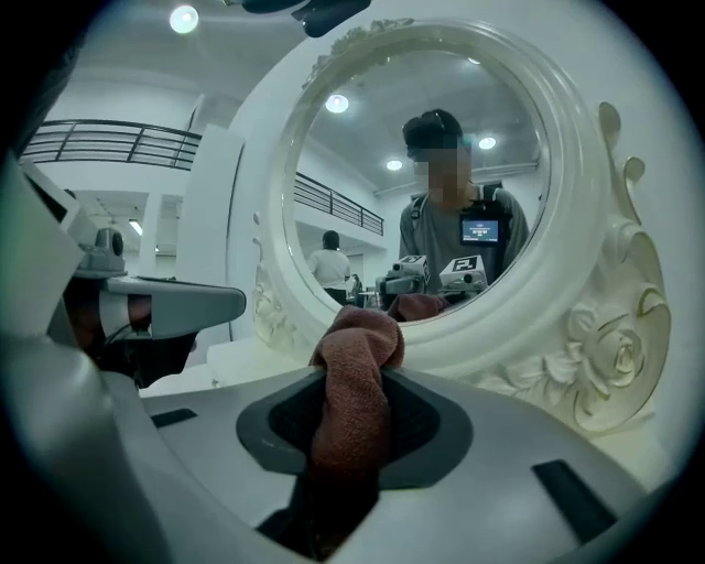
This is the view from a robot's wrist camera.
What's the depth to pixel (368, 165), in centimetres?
about 451.8 centimeters
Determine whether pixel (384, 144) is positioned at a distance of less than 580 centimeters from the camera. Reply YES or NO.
YES
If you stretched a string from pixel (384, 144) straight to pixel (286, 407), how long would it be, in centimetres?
about 545.0 centimeters
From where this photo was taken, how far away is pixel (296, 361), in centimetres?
about 28.3 centimeters
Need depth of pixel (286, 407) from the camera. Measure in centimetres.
about 6.1 centimeters
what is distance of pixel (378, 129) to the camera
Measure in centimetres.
about 339.2 centimeters
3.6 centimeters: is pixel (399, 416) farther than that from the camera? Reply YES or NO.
YES
